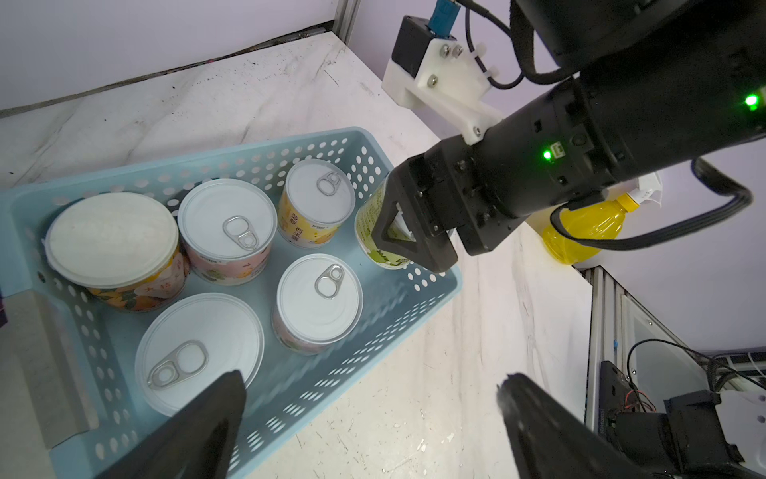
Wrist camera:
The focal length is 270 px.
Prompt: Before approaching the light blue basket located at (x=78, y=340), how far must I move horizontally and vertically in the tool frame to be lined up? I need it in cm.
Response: left: 18.6 centimeters, down: 4.2 centimeters

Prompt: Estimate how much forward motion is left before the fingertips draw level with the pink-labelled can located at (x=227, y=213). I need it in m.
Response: 0.154 meters

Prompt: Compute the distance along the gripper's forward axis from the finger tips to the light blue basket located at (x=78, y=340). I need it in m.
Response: 0.060 meters

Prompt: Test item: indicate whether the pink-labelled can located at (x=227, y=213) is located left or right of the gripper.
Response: left

